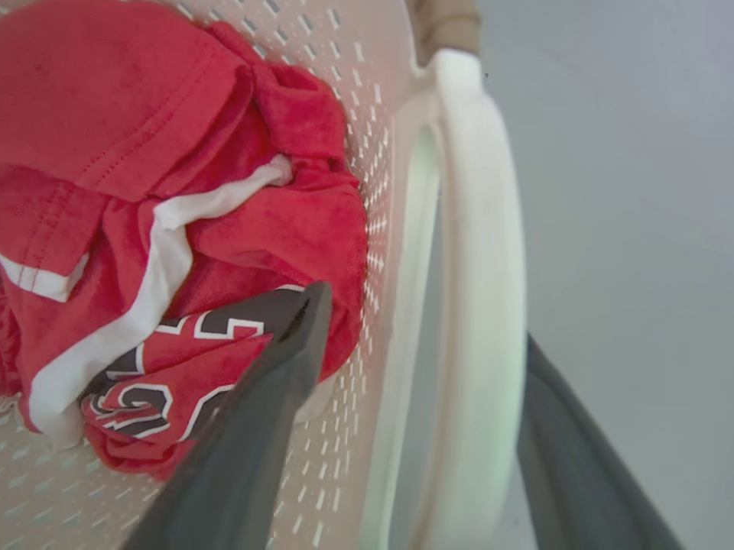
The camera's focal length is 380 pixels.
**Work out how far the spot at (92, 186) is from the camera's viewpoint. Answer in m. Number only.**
0.154

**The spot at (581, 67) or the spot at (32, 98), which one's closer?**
spot at (32, 98)

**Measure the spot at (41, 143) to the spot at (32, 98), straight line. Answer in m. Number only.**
0.018

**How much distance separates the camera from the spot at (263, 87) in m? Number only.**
0.173

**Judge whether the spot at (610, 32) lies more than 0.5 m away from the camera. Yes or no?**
No

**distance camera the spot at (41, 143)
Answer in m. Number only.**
0.146

